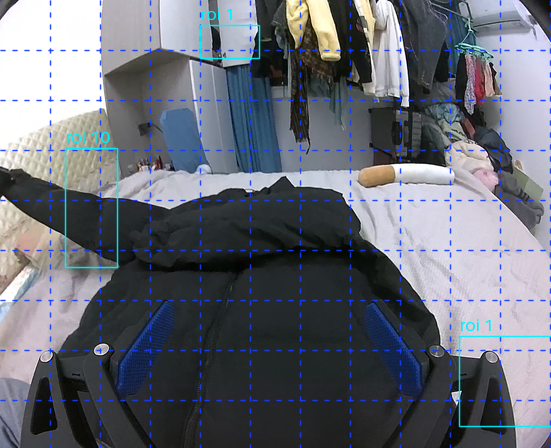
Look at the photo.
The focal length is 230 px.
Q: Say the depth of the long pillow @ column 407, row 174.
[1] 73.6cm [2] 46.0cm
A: 1
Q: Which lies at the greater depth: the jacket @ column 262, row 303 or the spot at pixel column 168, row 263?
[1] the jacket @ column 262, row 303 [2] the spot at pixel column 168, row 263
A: 2
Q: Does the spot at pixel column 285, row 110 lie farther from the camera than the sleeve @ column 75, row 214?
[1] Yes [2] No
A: 1
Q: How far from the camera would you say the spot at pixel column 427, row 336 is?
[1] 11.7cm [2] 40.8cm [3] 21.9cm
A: 3
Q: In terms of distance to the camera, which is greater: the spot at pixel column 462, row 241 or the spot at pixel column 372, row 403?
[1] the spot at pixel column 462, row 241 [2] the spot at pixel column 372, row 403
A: 1
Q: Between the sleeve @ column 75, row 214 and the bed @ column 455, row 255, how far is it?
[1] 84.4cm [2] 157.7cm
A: 1
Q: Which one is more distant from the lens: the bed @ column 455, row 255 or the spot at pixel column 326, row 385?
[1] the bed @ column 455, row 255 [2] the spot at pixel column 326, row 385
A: 1
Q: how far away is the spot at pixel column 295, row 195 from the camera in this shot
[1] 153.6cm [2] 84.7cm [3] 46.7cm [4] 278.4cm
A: 3
